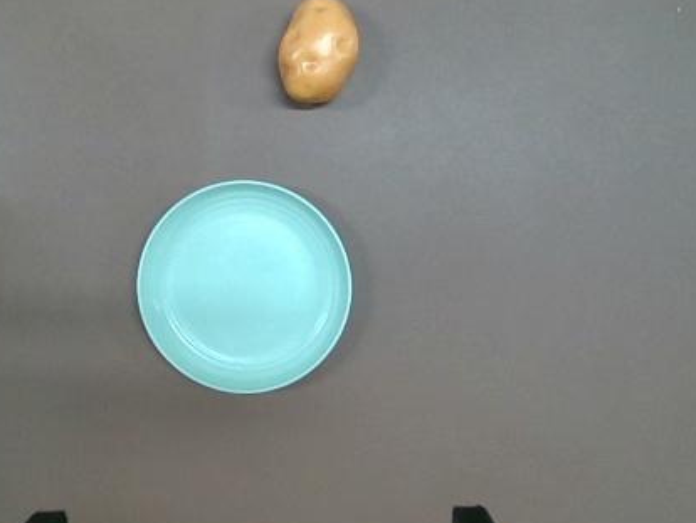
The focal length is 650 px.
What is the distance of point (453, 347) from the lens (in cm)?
63.5

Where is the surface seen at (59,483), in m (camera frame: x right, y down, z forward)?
(-0.289, 0.222, 0.624)

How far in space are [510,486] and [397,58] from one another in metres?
0.433

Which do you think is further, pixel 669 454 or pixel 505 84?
pixel 669 454

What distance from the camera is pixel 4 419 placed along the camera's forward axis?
24.21 inches

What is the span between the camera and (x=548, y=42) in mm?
616

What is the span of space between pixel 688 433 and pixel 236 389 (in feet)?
1.478

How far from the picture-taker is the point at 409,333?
0.632 meters

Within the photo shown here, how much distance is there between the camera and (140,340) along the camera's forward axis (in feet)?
2.022

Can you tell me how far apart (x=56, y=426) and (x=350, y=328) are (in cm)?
30.7

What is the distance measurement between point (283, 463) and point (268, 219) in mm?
242

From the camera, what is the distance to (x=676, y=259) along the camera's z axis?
2.105 feet

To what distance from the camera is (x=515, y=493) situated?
2.141ft

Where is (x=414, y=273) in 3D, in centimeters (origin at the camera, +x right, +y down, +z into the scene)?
(6.3, 1.2, 62.7)

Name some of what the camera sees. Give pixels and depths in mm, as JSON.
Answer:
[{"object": "green plate", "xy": [246, 288], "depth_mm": 609}, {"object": "potato", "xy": [318, 47], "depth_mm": 550}]

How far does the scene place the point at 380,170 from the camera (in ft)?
2.023

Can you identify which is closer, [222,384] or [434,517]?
[222,384]
